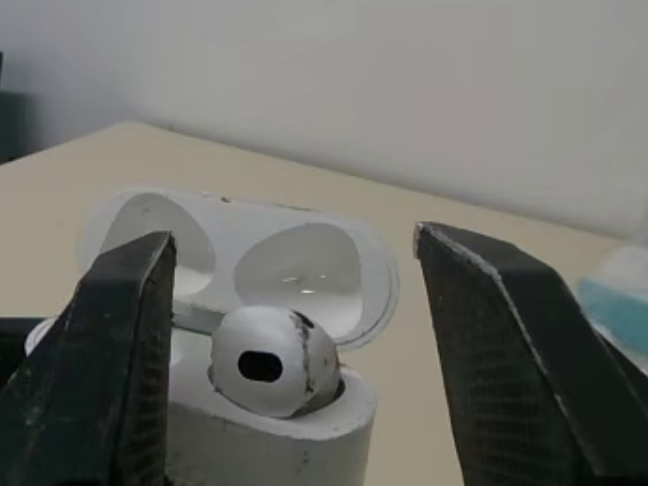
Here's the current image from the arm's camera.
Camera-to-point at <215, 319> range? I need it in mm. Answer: 108 mm.
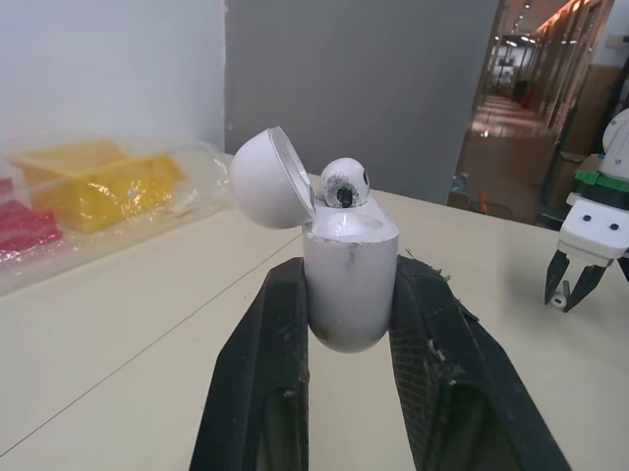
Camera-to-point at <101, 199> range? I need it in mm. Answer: 423 mm.
